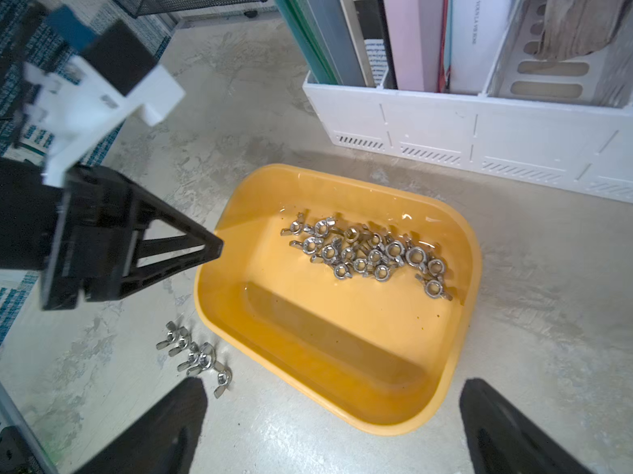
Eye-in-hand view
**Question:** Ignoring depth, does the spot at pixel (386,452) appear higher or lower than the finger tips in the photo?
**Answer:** Lower

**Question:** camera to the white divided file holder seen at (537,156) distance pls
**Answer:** Approximately 0.219 m

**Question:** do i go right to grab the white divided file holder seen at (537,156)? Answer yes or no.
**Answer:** Yes

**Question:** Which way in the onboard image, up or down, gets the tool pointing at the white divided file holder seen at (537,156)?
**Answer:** Up

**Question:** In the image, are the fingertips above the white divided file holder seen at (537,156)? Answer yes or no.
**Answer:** No

